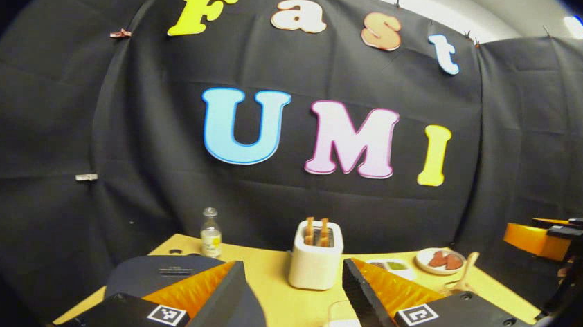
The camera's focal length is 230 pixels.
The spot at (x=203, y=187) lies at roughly 777 millimeters from the camera.
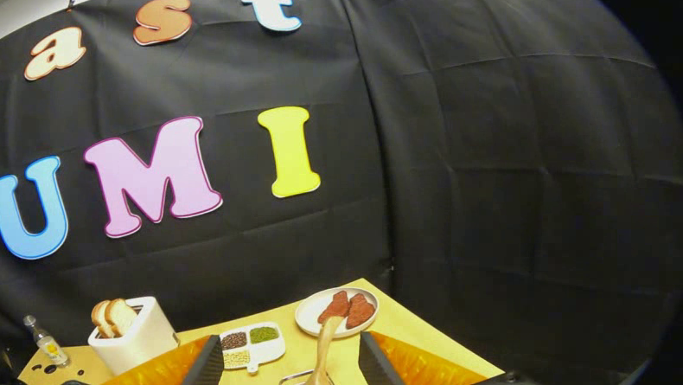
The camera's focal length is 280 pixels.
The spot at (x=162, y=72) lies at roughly 642 millimeters from the camera.
